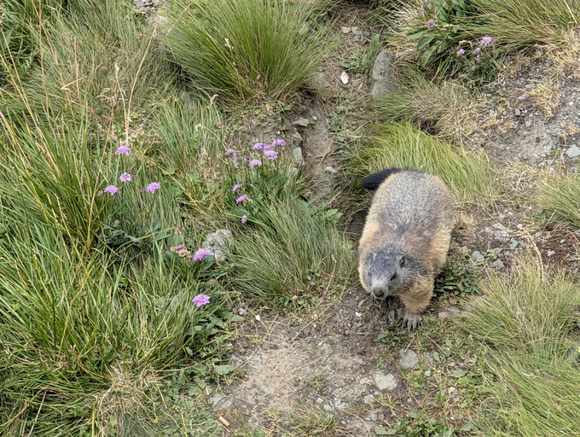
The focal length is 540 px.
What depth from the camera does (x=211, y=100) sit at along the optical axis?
204 inches

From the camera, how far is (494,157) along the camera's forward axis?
5.84m

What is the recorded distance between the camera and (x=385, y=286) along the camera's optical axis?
4.30 meters

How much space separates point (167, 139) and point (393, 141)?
2.47 m

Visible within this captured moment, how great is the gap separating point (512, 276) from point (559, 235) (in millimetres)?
701

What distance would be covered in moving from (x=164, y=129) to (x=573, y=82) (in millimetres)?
4392

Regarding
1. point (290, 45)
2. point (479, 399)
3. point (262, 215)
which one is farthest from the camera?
point (290, 45)

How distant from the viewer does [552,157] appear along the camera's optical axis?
18.2ft

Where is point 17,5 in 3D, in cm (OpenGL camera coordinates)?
(-310, 242, -619)

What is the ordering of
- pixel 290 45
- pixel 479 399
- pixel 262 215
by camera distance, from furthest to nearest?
pixel 290 45, pixel 262 215, pixel 479 399

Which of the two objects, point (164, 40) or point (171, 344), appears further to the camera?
point (164, 40)

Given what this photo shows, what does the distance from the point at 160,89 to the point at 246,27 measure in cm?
120

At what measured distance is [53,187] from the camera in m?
4.35

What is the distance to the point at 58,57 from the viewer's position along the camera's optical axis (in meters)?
5.98

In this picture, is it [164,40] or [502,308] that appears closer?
[502,308]

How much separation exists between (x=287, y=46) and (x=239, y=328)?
3.16 meters

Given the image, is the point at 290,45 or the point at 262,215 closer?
the point at 262,215

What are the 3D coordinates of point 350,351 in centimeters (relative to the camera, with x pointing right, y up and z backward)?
(52, -113, -461)

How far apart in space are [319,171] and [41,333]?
11.8 feet

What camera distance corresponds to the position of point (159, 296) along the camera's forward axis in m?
4.39

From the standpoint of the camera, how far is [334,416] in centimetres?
414

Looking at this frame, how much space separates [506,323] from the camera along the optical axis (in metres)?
4.21

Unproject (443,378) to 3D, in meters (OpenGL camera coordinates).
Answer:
(1.19, -1.25, -4.23)
